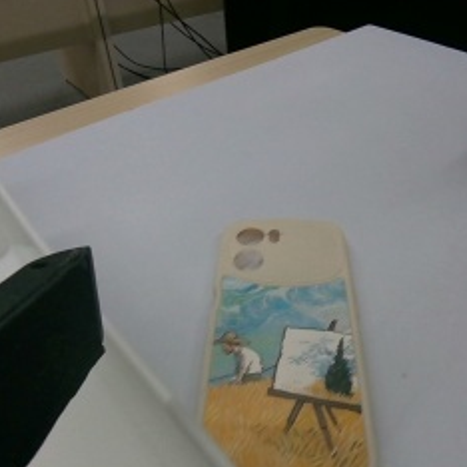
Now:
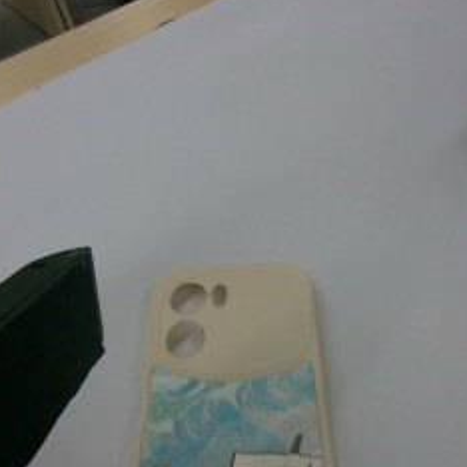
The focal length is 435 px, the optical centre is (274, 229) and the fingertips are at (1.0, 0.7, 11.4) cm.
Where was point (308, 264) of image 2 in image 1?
[340, 224]
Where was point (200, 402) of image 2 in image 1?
[260, 296]
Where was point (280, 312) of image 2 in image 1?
[320, 249]
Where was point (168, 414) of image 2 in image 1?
[236, 302]
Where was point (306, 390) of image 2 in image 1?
[339, 295]
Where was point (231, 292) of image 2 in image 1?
[283, 234]
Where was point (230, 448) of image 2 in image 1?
[283, 324]
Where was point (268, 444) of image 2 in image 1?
[311, 323]
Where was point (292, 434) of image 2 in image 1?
[329, 319]
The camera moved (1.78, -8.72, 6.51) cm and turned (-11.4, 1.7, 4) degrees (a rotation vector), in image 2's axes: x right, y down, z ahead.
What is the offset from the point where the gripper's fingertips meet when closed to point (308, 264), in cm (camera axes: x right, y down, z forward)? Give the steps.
Match in image 1: (340, 224)
Lens distortion: small
Corrected for the turn = (340, 224) rotated by (11.4, -1.7, -4) degrees = (325, 132)
Disparity in y = 132 − 264 = -132 px
Pixels from centre = 132 − 229 = -97 px
Depth = (focal length × move down − pixels from centre × move ahead) / disparity = (435 × (-8.72) − (-97) × 6.51) / (-132) = (-3793.2 − (-631.47)) / (-132) = -3161.73 / (-132) = 24.0 cm
Right of the camera = (x − centre x) × depth / focal length = (308 − 274) × 24.0 / 435 = 1.9 cm
Down from the camera = (y − centre y) × depth / focal length = (264 − 229) × 24.0 / 435 = 1.9 cm
Offset = (right, down, depth) − fingertips = (1.9, 1.9, 24.0) − (1.0, 0.7, 11.4) = (0.9, 1.2, 12.6) cm
Between the fingers? no
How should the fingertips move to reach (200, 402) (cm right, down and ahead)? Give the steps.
Match in image 1: (260, 296)
Lens distortion: small
Corrected for the turn = (260, 296) rotated by (11.4, -1.7, -4) degrees = (249, 210)
Disparity in y = 210 − 402 = -192 px
Pixels from centre = 210 − 229 = -19 px
Depth = (focal length × move down − pixels from centre × move ahead) / disparity = (435 × (-8.72) − (-19) × 6.51) / (-192) = (-3793.2 − (-123.69)) / (-192) = -3669.51 / (-192) = 19.1 cm
Right of the camera = (x − centre x) × depth / focal length = (200 − 274) × 19.1 / 435 = -3.2 cm
Down from the camera = (y − centre y) × depth / focal length = (402 − 229) × 19.1 / 435 = 7.6 cm
Offset = (right, down, depth) − fingertips = (-3.2, 7.6, 19.1) − (1.0, 0.7, 11.4) = (-4.2, 6.9, 7.7) cm
Between the fingers? no
